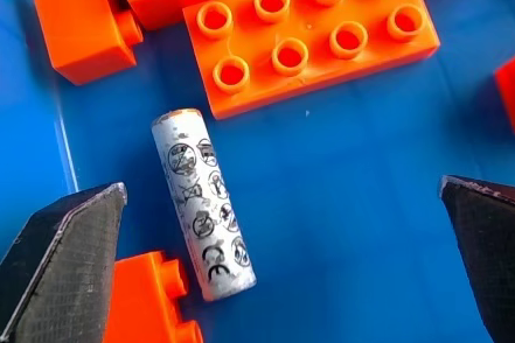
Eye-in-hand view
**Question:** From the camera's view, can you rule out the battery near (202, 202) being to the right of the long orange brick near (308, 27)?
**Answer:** yes

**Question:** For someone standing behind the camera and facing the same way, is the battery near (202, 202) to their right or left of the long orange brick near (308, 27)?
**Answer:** left

